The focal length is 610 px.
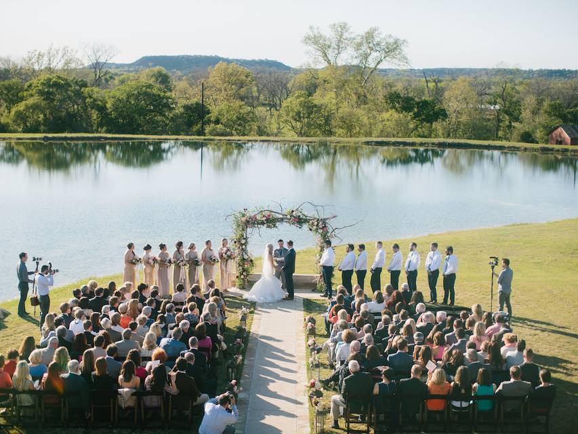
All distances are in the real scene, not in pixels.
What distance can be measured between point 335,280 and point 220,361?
865cm

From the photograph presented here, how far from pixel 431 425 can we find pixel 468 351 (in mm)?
1375

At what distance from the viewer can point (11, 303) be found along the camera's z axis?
17501mm

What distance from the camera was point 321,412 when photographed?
30.2 ft

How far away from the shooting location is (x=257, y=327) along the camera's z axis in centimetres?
1426

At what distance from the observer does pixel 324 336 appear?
13612 mm

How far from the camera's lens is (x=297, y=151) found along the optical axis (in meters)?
71.5

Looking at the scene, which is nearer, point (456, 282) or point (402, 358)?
point (402, 358)

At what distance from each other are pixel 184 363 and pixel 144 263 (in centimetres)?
805

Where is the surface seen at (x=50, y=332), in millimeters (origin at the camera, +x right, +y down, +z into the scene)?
(-4187, 2028, 10616)

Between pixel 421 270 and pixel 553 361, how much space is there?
29.8 ft

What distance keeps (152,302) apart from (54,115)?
73973 mm

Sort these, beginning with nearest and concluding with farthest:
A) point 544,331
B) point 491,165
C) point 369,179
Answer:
point 544,331 < point 369,179 < point 491,165

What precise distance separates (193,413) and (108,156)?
185 ft

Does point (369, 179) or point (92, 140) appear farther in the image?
point (92, 140)

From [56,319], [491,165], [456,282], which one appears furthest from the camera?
[491,165]

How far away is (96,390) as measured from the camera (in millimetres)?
9006

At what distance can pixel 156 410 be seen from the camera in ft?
30.3

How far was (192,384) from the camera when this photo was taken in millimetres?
9171

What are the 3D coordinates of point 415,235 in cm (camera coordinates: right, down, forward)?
(641, 94, 3081)

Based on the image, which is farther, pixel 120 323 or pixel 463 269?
pixel 463 269

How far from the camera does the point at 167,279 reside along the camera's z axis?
681 inches

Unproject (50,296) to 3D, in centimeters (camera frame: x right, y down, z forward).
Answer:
(-723, 239, 1834)
